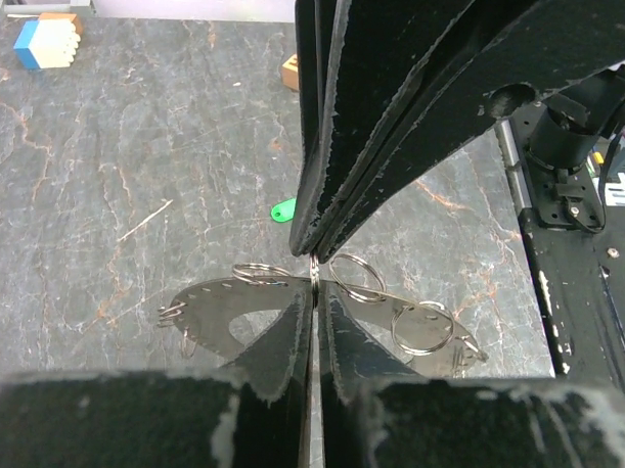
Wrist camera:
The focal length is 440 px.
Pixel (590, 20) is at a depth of 2.4 inches.
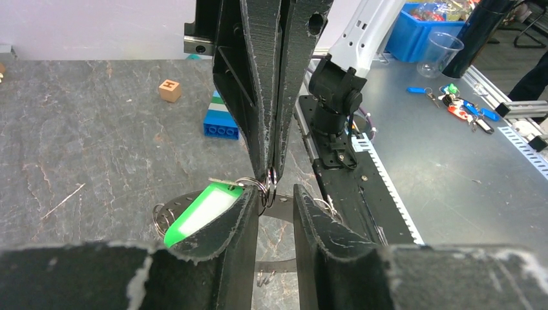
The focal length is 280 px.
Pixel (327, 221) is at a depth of 3.8 inches.
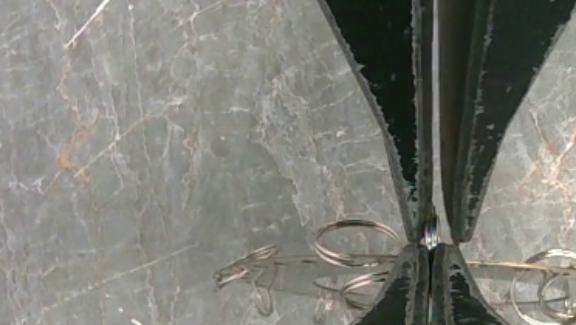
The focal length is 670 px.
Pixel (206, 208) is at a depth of 16.8 inches.
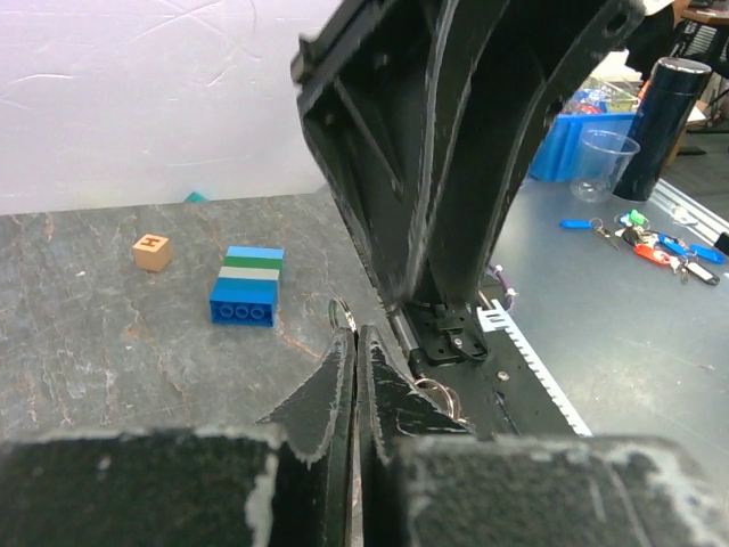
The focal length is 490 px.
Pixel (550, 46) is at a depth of 6.6 inches.
